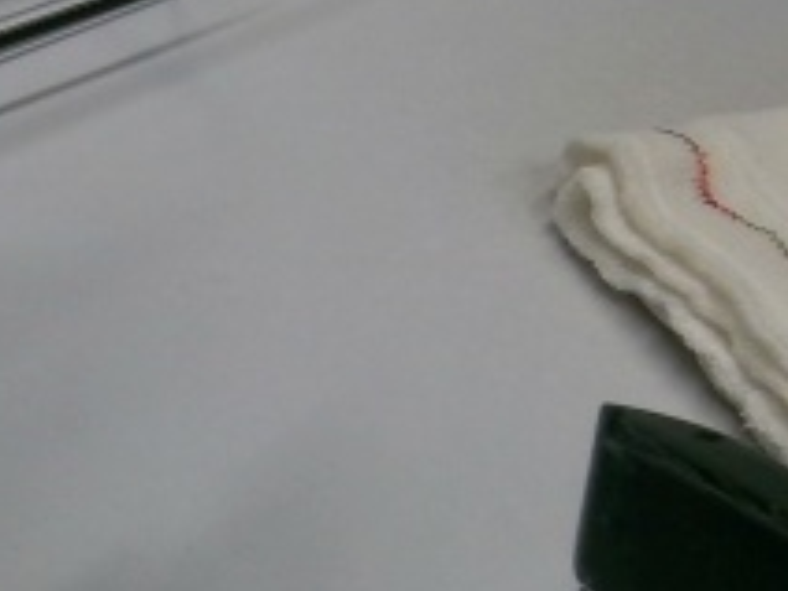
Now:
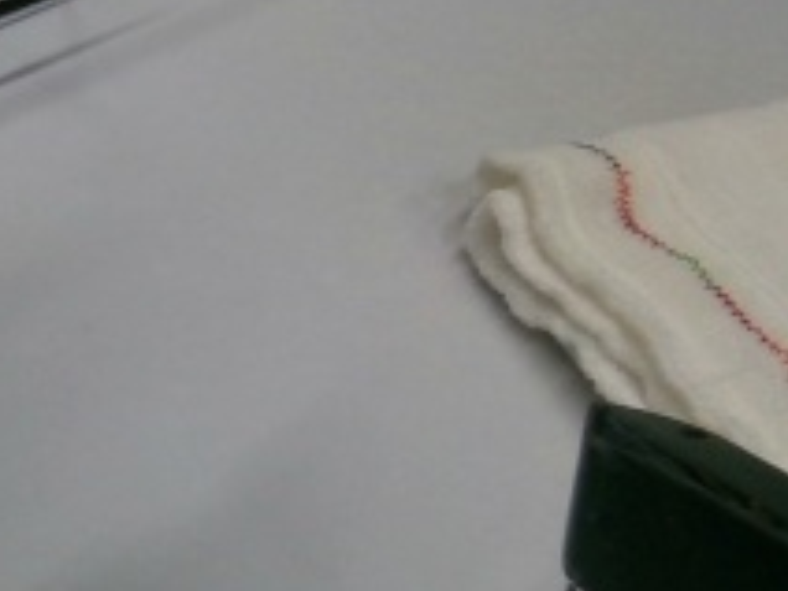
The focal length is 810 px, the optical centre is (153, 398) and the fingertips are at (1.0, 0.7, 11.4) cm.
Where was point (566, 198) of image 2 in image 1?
[651, 176]
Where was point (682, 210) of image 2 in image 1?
[758, 188]
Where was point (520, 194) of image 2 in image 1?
[608, 171]
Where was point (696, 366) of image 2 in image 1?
[781, 321]
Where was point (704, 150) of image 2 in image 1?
[777, 137]
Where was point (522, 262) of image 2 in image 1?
[611, 231]
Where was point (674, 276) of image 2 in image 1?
[754, 246]
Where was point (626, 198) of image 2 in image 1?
[706, 178]
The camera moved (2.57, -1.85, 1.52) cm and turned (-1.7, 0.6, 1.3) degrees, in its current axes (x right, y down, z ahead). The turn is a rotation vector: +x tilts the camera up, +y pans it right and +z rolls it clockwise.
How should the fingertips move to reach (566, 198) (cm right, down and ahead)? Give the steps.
Match in image 1: (651, 176)
Lens distortion: small
With the camera's turn undone = (651, 176) rotated by (1.7, -0.6, -1.3) degrees = (638, 140)
Shift in x = 638 - 566 = 72 px
Pixels from centre = 638 - 153 = 485 px
Depth = (focal length * move right - pixels from centre * move ahead) / shift = (810 * 2.57 - 485 * 1.52) / 72 = (2081.7 - 737.2) / 72 = 1344.5 / 72 = 18.7 cm
Right of the camera = (x - centre x) * depth / focal length = (566 - 153) * 18.7 / 810 = 9.5 cm
Down from the camera = (y - centre y) * depth / focal length = (198 - 398) * 18.7 / 810 = -4.6 cm
Offset = (right, down, depth) - fingertips = (9.5, -4.6, 18.7) - (1.0, 0.7, 11.4) = (8.5, -5.3, 7.3) cm
Would closing now pinch that exact spot? no
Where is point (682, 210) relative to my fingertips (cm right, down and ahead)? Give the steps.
Match in image 1: (758, 188)
Lens distortion: small
With the camera's turn undone = (758, 188) rotated by (1.7, -0.6, -1.3) degrees = (745, 150)
Shift in x = 745 - 682 = 63 px
Pixels from centre = 745 - 153 = 592 px
Depth = (focal length * move right - pixels from centre * move ahead) / shift = (810 * 2.57 - 592 * 1.52) / 63 = (2081.7 - 899.84) / 63 = 1181.86 / 63 = 18.8 cm
Right of the camera = (x - centre x) * depth / focal length = (682 - 153) * 18.8 / 810 = 12.3 cm
Down from the camera = (y - centre y) * depth / focal length = (210 - 398) * 18.8 / 810 = -4.4 cm
Offset = (right, down, depth) - fingertips = (12.3, -4.4, 18.8) - (1.0, 0.7, 11.4) = (11.3, -5.1, 7.4) cm
Would closing now pinch that exact spot? no
